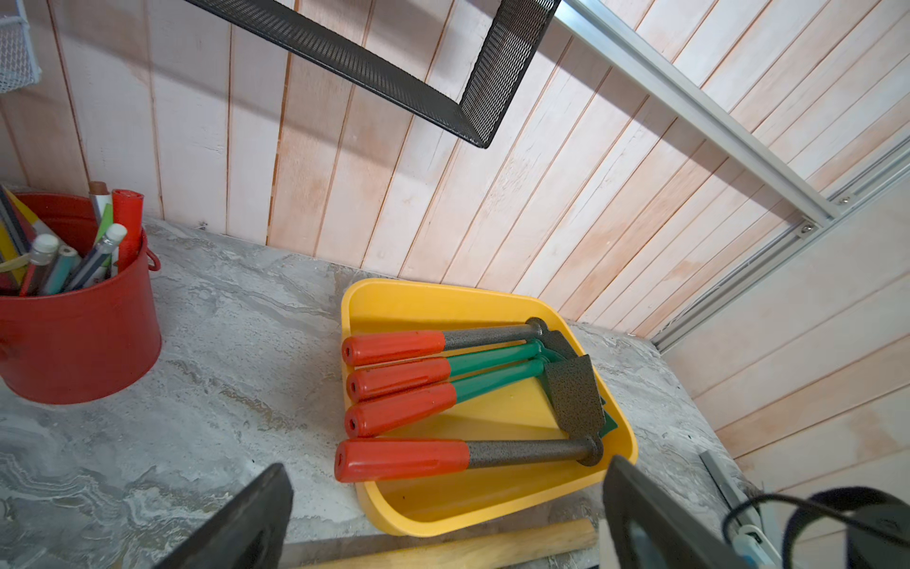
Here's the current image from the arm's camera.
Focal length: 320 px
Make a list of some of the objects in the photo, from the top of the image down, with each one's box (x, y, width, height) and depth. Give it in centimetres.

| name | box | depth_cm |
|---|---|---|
| marker pen | [89, 181, 23, 44] | 22.3 |
| marker pen | [64, 223, 63, 69] | 17.7 |
| yellow plastic tray | [341, 279, 297, 258] | 44.9 |
| red handled tool | [342, 318, 206, 48] | 27.4 |
| red handled tool | [346, 340, 198, 63] | 25.2 |
| red handled tool | [345, 356, 201, 82] | 23.7 |
| red handled tool | [335, 436, 269, 47] | 21.1 |

